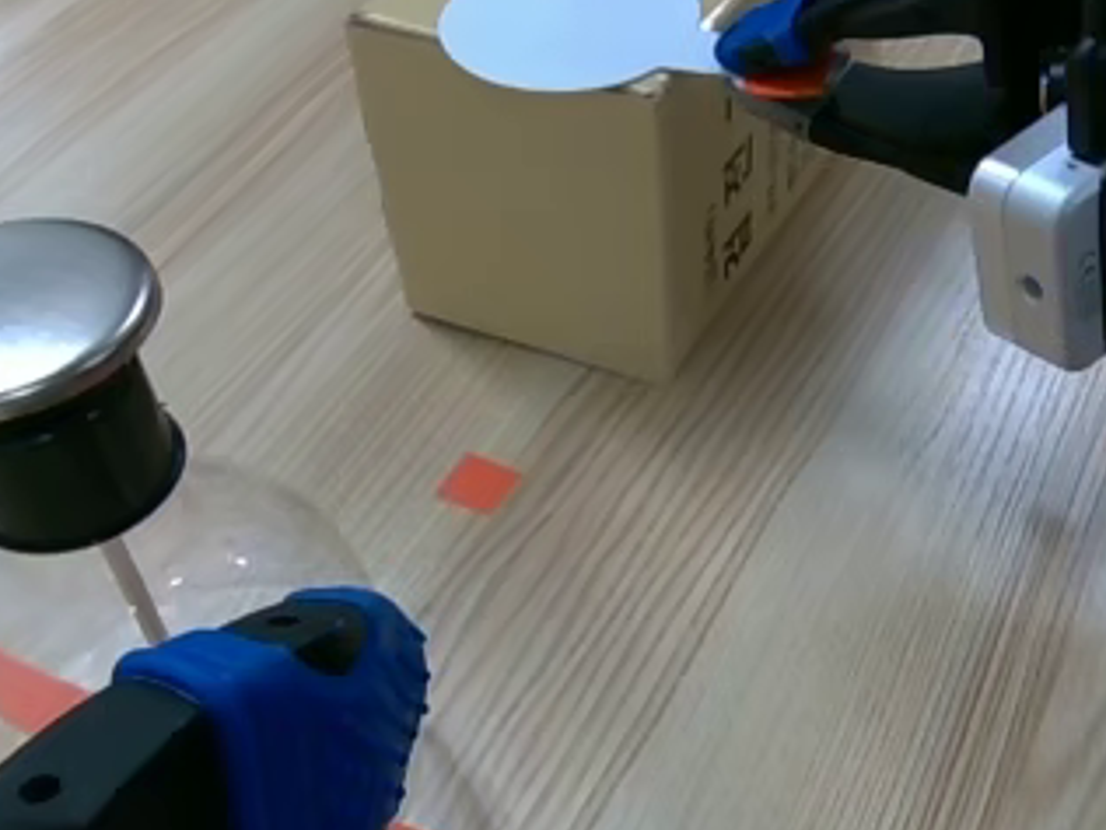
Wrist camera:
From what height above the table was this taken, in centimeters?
29.2 cm
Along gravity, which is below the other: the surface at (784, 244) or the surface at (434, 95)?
the surface at (784, 244)
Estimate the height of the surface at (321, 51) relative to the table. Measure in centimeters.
0.0 cm
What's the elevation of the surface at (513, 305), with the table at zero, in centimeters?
1.6 cm
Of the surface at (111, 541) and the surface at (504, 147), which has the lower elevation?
the surface at (504, 147)
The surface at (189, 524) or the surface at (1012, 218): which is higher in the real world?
the surface at (1012, 218)
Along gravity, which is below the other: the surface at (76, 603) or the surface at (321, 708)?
the surface at (76, 603)
